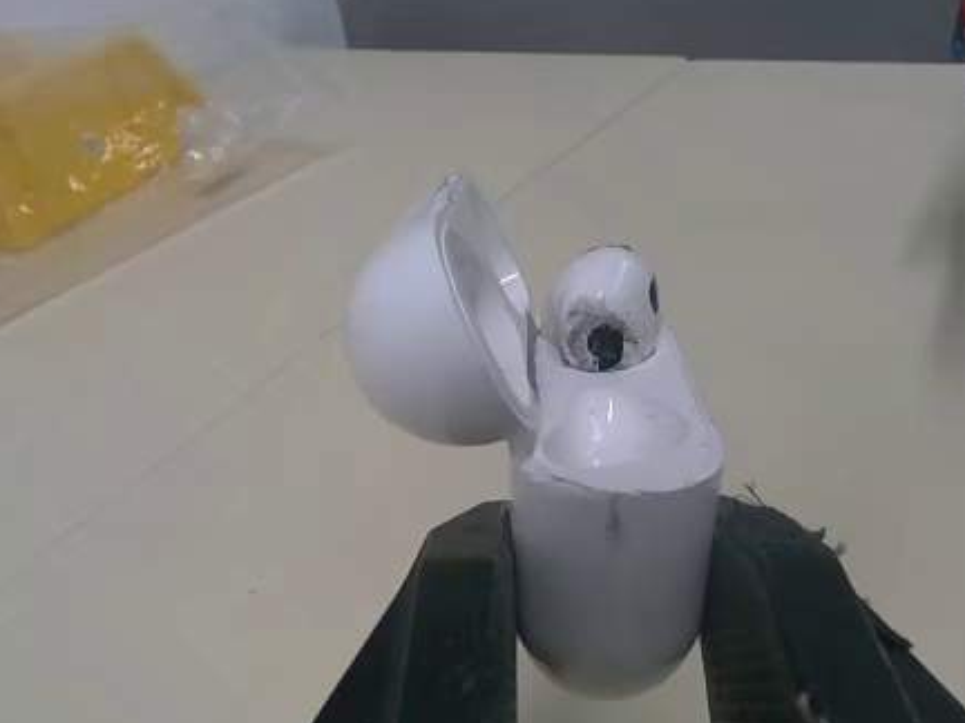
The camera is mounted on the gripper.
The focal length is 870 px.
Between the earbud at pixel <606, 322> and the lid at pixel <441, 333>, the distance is 1.6 cm.
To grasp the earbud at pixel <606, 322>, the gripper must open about 1.1 cm.
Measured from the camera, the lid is 7.5 cm away.
